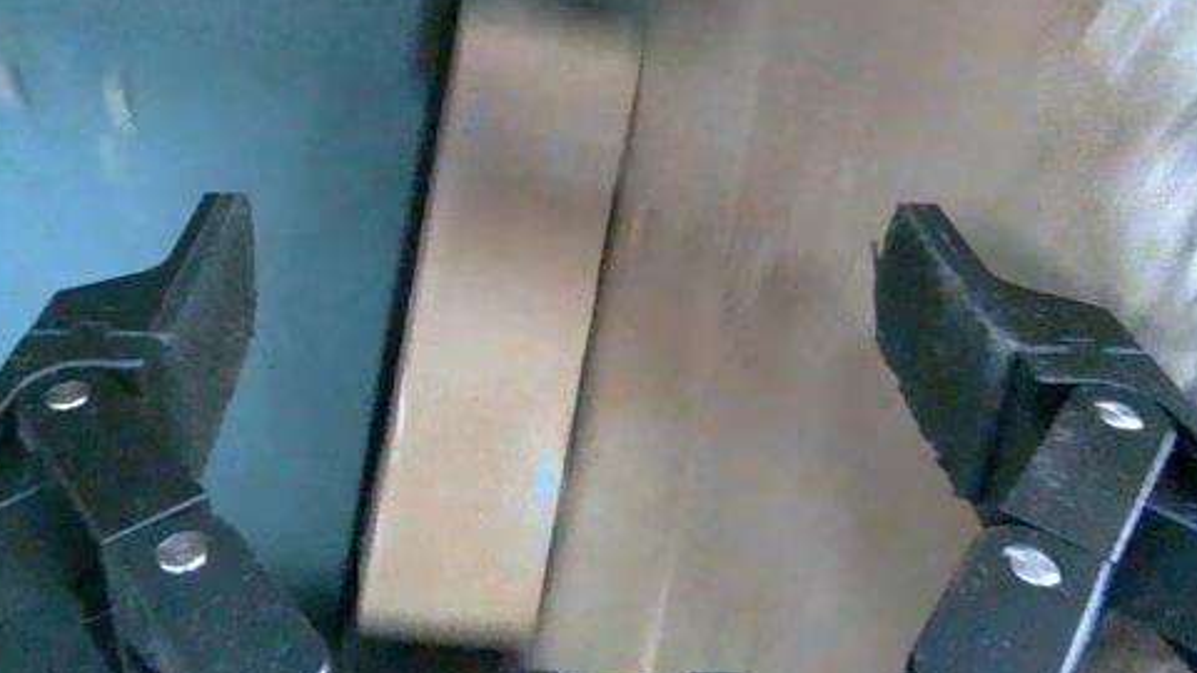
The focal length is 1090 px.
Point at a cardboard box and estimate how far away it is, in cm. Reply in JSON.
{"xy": [499, 320], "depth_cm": 31.3}
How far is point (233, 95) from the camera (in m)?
0.338
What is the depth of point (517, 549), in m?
0.321
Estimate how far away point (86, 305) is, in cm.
12.1
